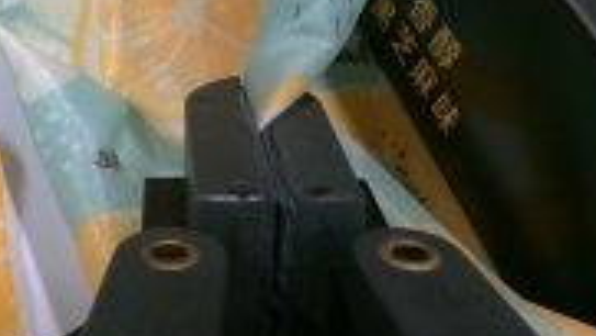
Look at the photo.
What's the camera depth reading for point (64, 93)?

0.129 m.

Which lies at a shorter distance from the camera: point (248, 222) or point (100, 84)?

Point (248, 222).

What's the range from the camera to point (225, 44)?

0.110 m.

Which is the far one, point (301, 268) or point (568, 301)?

Point (568, 301).

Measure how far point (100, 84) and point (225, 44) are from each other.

0.033 m.

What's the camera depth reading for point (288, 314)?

0.082 m.

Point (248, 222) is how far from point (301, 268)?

0.008 m.

